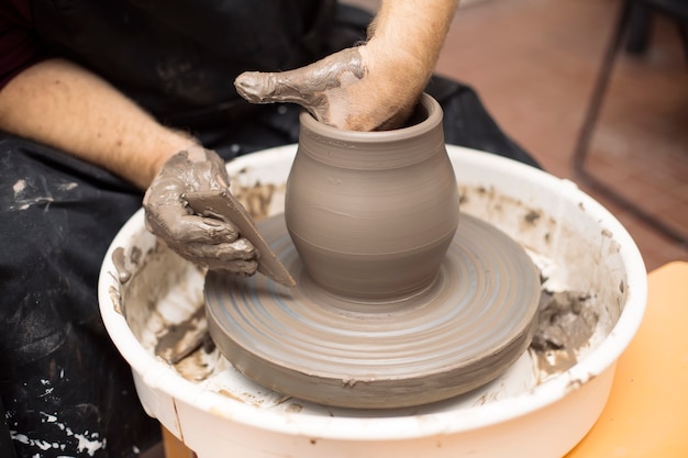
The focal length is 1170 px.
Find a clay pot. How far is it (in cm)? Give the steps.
Location: (373, 207)
Edge pixels: (346, 297), (423, 95)
Size in pixels = √((423 - 346)² + (297 - 95)²) = 216 px
Real size ≈ 18.8 cm
Distance = focal length · real size / size in pixels = 1170 · 18.8 / 216 = 101.8 cm
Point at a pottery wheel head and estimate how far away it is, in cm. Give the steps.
Location: (380, 331)
Edge pixels: (212, 337), (535, 314)
Size in pixels = √((535 - 212)² + (337 - 314)²) = 324 px
Real size ≈ 28.6 cm
Distance = focal length · real size / size in pixels = 1170 · 28.6 / 324 = 103.3 cm
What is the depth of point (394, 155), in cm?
99.7
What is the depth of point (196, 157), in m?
1.151
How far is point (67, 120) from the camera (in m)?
1.244
